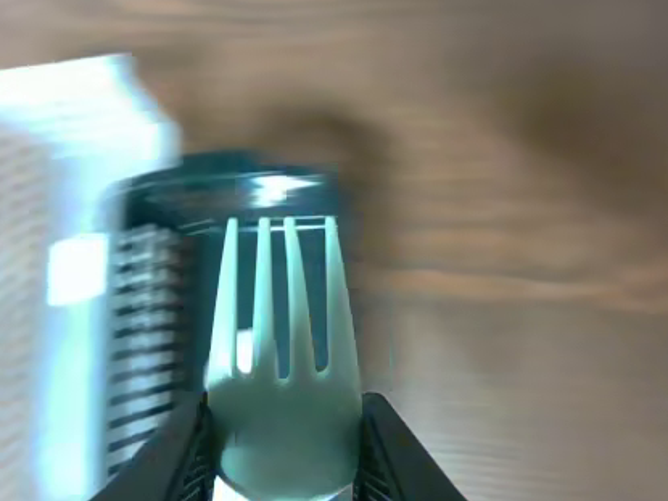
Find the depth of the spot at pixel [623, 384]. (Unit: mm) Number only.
306
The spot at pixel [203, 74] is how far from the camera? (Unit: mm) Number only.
375
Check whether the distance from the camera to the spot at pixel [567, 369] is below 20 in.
yes
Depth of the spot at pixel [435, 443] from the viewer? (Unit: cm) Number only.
31.7
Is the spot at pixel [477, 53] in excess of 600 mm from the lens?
no
